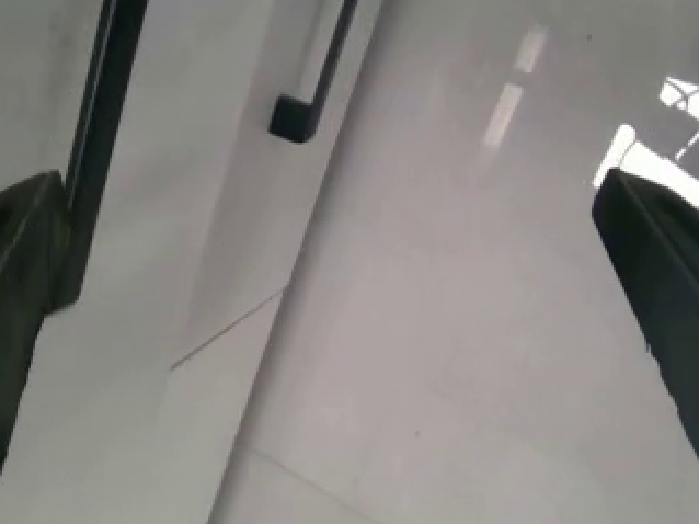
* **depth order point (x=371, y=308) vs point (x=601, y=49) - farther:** point (x=371, y=308)
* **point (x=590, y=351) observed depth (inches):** 20.0
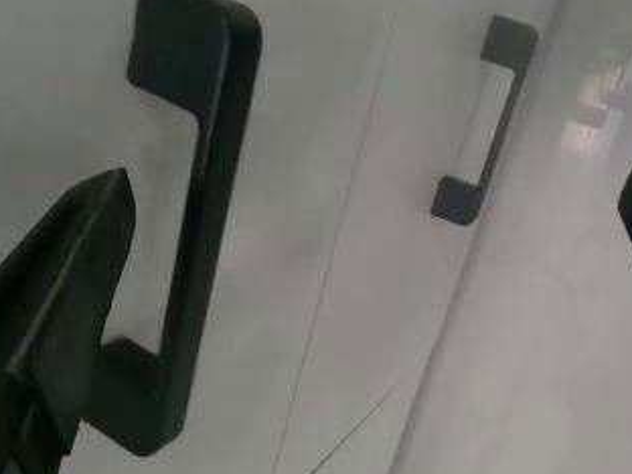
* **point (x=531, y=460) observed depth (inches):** 20.4
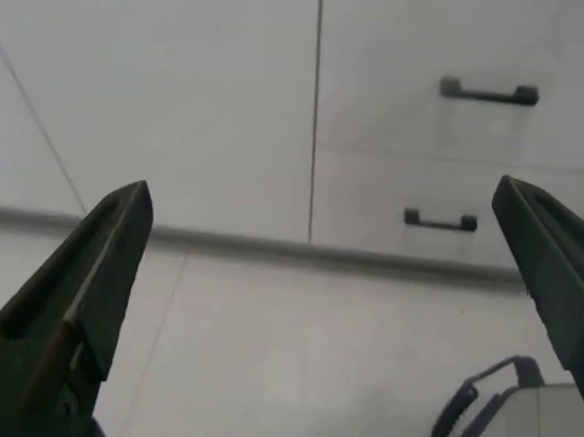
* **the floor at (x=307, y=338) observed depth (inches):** 28.1
